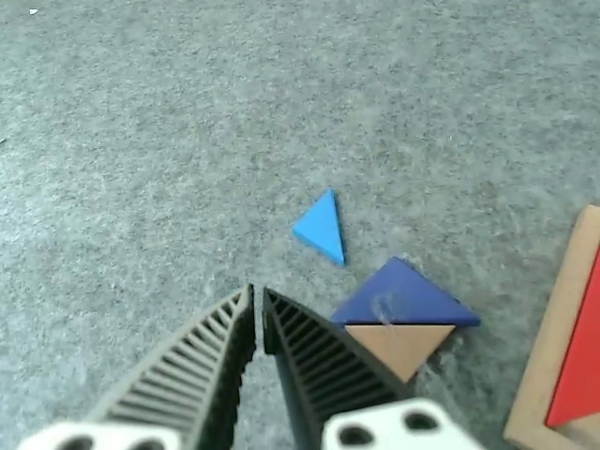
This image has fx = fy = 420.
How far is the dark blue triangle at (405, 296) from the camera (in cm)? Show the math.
Physical size ≈ 2.8 cm
Edges: (405, 262), (405, 323)
Size in the image = 323 - 262 = 61 px
Distance = focal length · physical size / size in the image = 420 · 2.8 / 61 = 19.3 cm
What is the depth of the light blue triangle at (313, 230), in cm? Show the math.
Physical size ≈ 2.4 cm
Edges: (294, 234), (338, 226)
Size in the image = √((338 - 294)² + (234 - 226)²) = 45 px
Distance = focal length · physical size / size in the image = 420 · 2.4 / 45 = 22.4 cm
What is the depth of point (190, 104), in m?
0.300
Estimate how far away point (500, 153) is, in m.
0.238
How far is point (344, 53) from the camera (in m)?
0.305
